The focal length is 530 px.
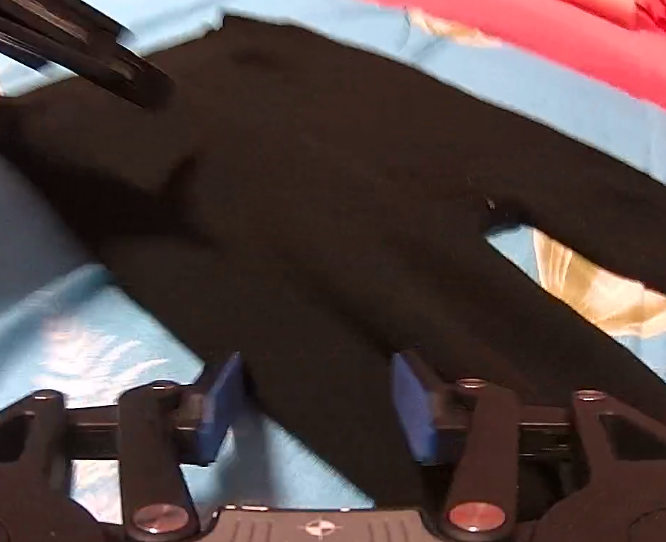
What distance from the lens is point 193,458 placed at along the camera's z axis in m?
0.091

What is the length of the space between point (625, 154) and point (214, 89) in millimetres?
322

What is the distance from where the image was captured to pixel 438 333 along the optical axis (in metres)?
0.177

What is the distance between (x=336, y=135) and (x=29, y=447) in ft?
0.843

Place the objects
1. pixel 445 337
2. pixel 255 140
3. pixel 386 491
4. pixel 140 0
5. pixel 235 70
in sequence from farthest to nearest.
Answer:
pixel 140 0 → pixel 235 70 → pixel 255 140 → pixel 445 337 → pixel 386 491

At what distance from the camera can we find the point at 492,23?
0.845 metres

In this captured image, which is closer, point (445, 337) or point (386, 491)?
point (386, 491)

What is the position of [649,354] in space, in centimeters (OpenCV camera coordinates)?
(15.7, 4.4, 23.2)

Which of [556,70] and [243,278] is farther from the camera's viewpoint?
[556,70]

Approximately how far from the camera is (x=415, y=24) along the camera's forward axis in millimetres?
530

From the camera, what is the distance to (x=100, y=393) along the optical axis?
6.60 inches

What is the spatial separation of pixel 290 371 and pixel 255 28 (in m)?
0.321

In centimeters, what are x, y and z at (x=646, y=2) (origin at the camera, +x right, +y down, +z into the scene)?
(83.1, -68.1, 110.3)

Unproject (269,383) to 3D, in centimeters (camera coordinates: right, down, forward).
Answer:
(-1.9, 3.5, 16.3)

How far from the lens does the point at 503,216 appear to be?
27.8 centimetres

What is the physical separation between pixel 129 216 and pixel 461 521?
0.182m

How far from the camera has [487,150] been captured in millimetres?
326

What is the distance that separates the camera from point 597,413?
84 millimetres

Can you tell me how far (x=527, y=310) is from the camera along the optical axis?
19.1 cm

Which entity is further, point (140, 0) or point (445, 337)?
point (140, 0)

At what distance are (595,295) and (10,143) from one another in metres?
0.322

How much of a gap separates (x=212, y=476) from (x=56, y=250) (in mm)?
126

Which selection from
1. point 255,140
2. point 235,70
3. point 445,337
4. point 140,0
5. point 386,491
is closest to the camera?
point 386,491
